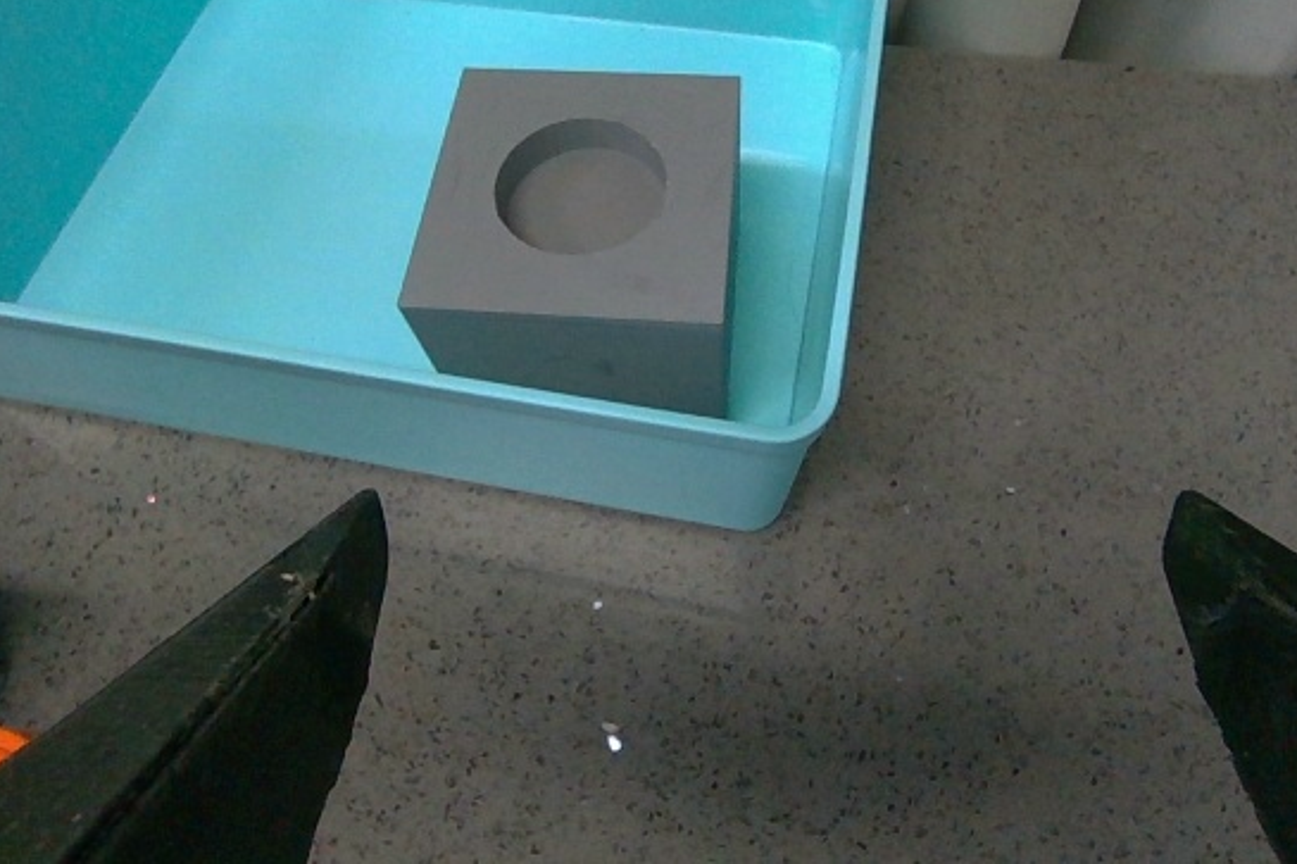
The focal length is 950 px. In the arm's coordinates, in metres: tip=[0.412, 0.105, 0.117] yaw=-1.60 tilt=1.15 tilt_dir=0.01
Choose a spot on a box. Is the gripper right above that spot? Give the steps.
Box: at (205, 17)
Where the gripper would land: (758, 803)
Error right in the picture ≈ -0.245 m
Error up in the picture ≈ 0.321 m
Picture right, in the arm's axes = (cos(yaw), sin(yaw)) = (cos(-1.60), sin(-1.60)) = (-0.029, -1.000)
Picture up, in the arm's axes = (-sin(yaw), cos(yaw)) = (1.000, -0.029)
Move = error right × picture right + error up × picture up = -0.245 × (-0.029, -1.000) + 0.321 × (1.000, -0.029) = (0.328, 0.236) m
Goal = tip + move = (0.412, 0.105) + (0.328, 0.236) = (0.740, 0.341) m
Length of the move = √(0.328² + 0.236²) = 0.404 m
Lined up (within 0.02 m)? 0.404 ≥ 0.02, so no
